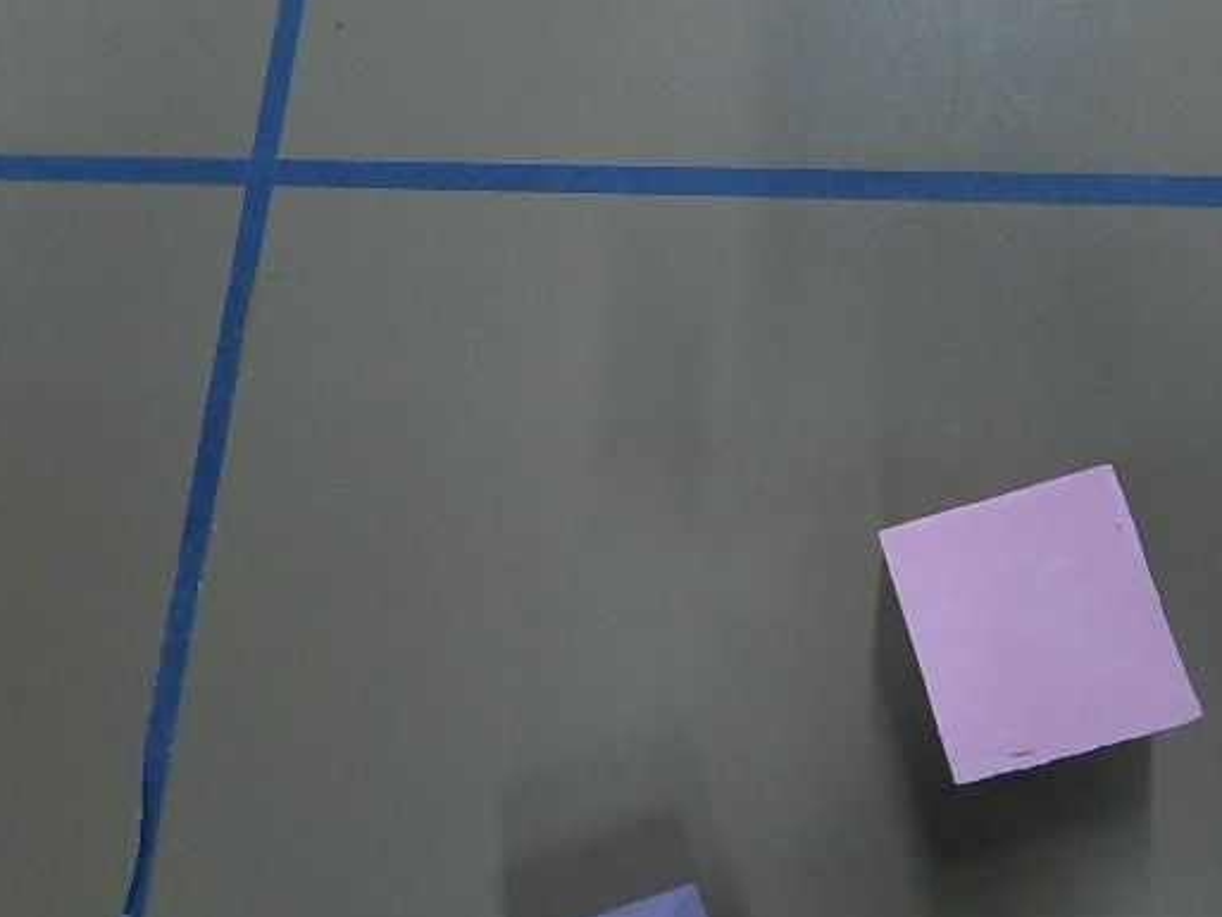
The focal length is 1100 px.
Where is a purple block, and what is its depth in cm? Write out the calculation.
Position in the image: (1027, 599)
Edges: (1000, 496), (1079, 751)
Size in pixels = sqrt((1079 - 1000)^2 + (751 - 496)^2) = 267 px
Physical size: about 6.2 cm
Distance = focal length * physical size / size in pixels = 1100 * 6.2 / 267 = 25.5 cm
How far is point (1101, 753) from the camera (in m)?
0.31
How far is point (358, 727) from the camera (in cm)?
34.5
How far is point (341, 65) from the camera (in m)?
0.40
